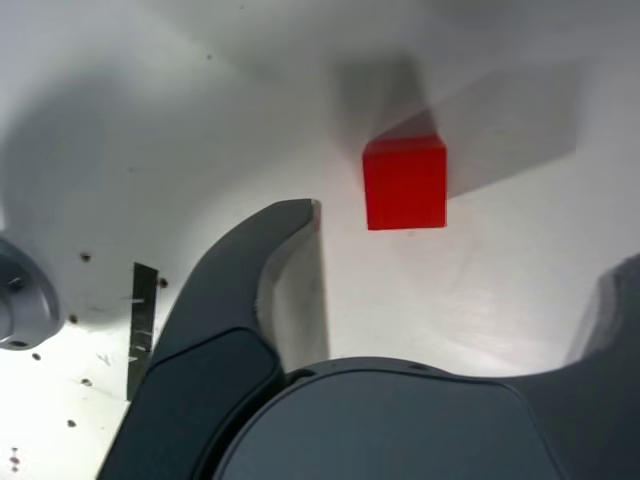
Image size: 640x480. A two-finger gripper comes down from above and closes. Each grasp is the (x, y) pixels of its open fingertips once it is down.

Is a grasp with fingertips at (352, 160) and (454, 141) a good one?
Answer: Yes

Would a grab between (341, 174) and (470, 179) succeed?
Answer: Yes

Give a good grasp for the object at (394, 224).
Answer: [[348, 182], [461, 172]]

